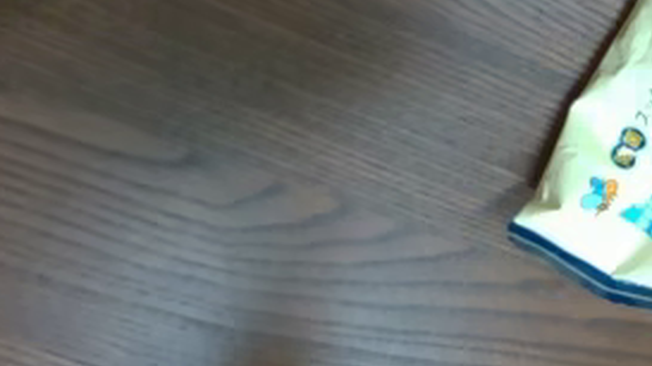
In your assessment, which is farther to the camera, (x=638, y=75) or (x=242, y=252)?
(x=242, y=252)

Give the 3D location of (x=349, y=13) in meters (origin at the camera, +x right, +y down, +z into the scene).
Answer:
(0.011, -0.071, 0.325)

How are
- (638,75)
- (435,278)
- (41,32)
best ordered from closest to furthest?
(638,75)
(41,32)
(435,278)

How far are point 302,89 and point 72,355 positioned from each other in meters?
0.17

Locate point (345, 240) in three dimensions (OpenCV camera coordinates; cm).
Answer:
(1.0, 2.6, 36.2)

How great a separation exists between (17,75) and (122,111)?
43 millimetres

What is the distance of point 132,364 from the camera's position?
1.289 ft

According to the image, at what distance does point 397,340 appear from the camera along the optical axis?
380 mm

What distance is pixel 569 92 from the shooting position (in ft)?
1.08

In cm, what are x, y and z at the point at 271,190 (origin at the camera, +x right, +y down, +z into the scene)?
(-2.3, 0.3, 35.6)

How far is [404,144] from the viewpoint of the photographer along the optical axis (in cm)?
34.4

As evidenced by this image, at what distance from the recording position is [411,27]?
32.6 centimetres

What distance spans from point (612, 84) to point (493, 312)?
0.12 meters

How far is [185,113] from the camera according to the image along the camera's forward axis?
34.6 centimetres

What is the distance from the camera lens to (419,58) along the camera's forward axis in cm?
33.0

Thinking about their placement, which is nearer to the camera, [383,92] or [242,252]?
[383,92]

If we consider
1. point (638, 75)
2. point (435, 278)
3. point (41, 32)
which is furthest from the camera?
point (435, 278)

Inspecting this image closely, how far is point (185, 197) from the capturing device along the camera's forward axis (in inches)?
14.17

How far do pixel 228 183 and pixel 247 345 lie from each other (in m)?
0.08

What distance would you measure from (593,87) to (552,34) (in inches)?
1.13

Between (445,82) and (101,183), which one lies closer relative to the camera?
(445,82)

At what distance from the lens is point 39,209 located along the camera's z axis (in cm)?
36.6
